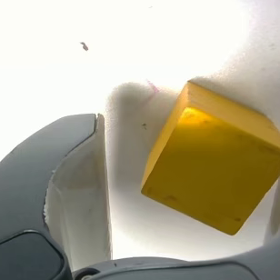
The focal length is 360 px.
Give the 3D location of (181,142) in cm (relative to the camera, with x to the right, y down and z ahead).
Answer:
(1.4, 0.1, 12.1)

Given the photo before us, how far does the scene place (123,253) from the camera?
7.46 inches

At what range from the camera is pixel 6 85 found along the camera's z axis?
162 millimetres

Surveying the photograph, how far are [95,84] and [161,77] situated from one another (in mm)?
29

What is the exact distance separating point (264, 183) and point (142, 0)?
83mm

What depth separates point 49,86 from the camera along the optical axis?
0.525ft

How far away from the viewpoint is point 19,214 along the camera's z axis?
2.97 inches

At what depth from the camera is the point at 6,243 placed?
0.070 m

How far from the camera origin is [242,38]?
0.471ft

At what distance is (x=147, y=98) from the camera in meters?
0.156

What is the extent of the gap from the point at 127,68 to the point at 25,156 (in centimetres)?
7.4

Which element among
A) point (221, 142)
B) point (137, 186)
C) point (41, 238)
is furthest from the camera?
point (137, 186)

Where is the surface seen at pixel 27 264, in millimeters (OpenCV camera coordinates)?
(-21, 24, 65)

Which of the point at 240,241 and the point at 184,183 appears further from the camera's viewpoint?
the point at 240,241

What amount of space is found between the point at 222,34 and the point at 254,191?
0.062 metres

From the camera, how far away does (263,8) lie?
139mm

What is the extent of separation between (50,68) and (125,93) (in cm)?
3.6

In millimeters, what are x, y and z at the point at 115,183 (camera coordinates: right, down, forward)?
(-12, 21, 174)

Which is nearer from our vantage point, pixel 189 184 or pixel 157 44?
pixel 189 184

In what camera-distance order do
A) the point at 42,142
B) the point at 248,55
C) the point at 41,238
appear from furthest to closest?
1. the point at 248,55
2. the point at 42,142
3. the point at 41,238

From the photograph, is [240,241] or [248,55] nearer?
[248,55]

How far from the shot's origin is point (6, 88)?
0.163 m

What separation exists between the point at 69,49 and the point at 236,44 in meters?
0.068
